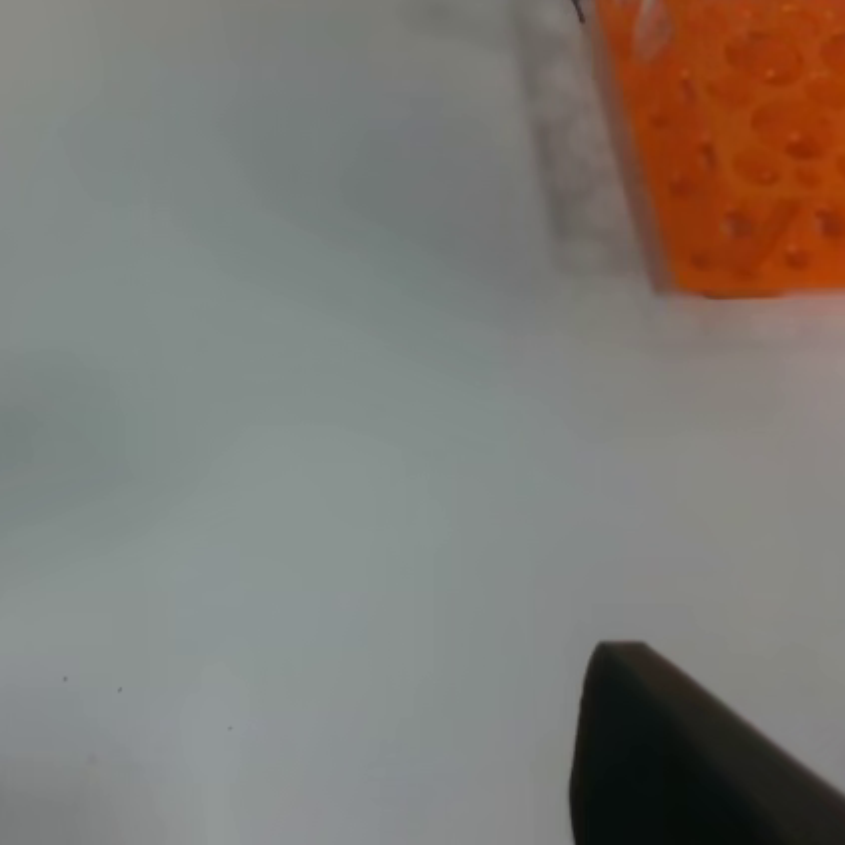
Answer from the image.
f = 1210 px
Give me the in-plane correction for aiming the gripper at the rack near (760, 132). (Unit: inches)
6.9 right, 0.3 up
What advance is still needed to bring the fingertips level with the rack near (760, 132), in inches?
12.9
